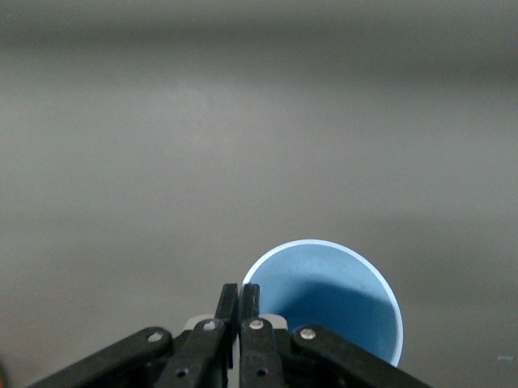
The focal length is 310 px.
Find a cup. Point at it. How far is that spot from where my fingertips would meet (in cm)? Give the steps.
Where the fingertips would meet: at (241, 315), depth ≈ 16.4 cm
Cup: at (329, 295), depth ≈ 19.4 cm
Forward = object depth - fingertip depth = 19.4 - 16.4 = 3.0 cm
Right of the fingertips ≈ 5.2 cm
Down from the fingertips ≈ -0.1 cm
Total distance = √(forward² + right² + down²) = √(3.0² + 5.2² + (-0.1)²) = 6.0 cm
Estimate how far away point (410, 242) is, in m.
0.508
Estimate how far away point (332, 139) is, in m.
0.503
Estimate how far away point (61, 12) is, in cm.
53.7
